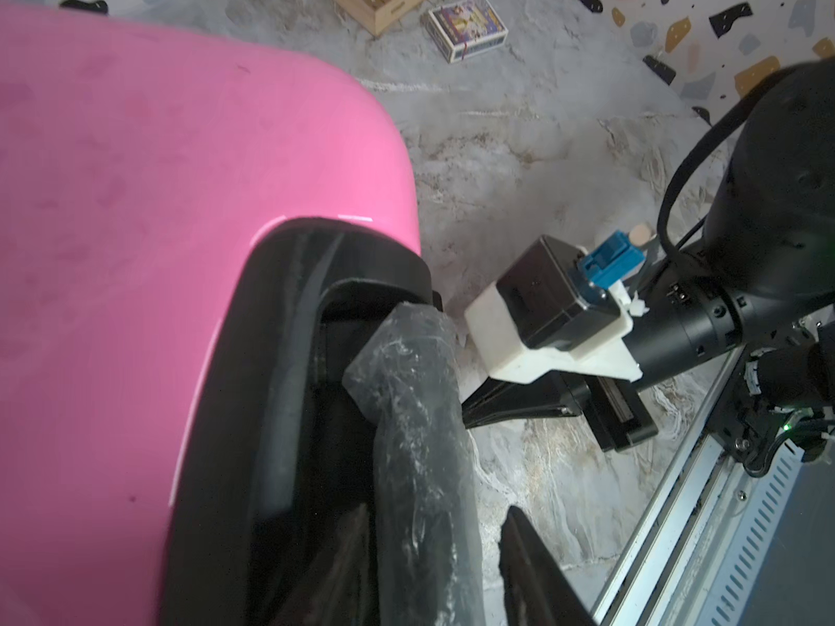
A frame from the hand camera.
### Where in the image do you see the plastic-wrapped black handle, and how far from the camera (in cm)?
<417, 405>, 9.7cm

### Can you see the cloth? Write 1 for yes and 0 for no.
0

